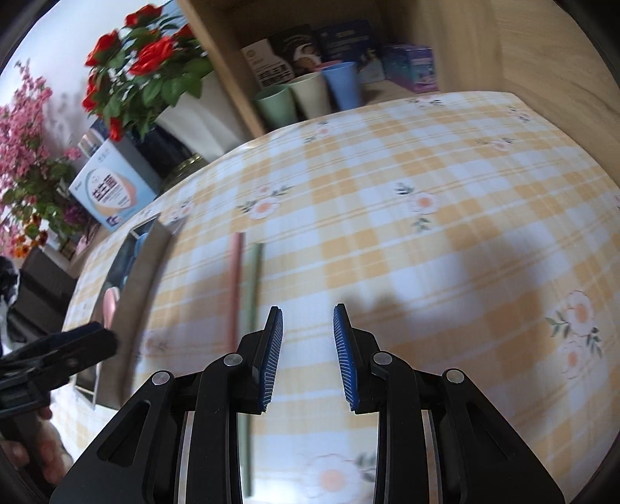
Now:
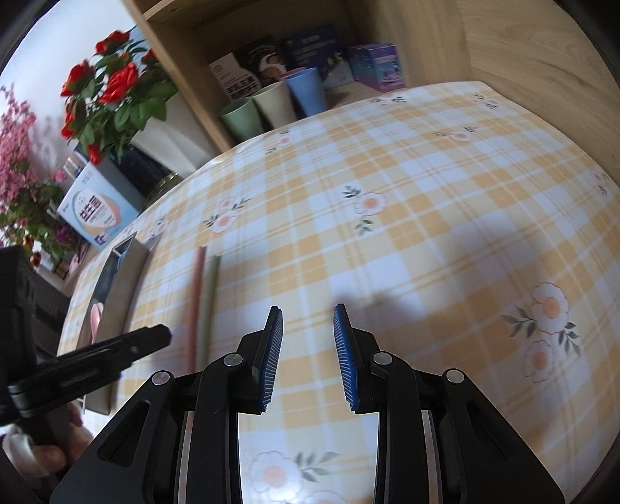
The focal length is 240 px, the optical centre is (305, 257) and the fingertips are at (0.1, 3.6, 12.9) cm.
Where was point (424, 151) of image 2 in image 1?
[468, 157]
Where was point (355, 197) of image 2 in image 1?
[407, 195]
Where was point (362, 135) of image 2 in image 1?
[407, 134]
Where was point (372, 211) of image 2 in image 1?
[428, 211]
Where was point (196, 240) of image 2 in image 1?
[230, 226]
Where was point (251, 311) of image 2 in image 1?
[301, 304]
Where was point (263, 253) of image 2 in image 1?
[314, 244]
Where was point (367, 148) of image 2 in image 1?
[414, 148]
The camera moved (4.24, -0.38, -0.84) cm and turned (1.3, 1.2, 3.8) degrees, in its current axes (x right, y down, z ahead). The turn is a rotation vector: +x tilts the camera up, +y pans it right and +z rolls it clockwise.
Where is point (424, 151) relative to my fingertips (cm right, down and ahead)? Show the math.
Match in image 1: (468, 157)
Lens distortion: too large to triangulate
Depth by eye ≈ 22.5 cm
Right of the camera ≈ 13.2 cm
Down from the camera ≈ -11.8 cm
Offset = (right, down, depth) - fingertips = (13.2, -11.8, 22.5) - (0.1, 3.6, 12.9) = (13.1, -15.4, 9.6) cm
Between the fingers? no
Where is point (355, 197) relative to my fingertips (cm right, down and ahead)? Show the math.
Match in image 1: (407, 195)
Lens distortion: too large to triangulate
Depth by eye ≈ 22.0 cm
Right of the camera ≈ 4.7 cm
Down from the camera ≈ -5.7 cm
Offset = (right, down, depth) - fingertips = (4.7, -5.7, 22.0) - (0.1, 3.6, 12.9) = (4.6, -9.3, 9.1) cm
Between the fingers? no
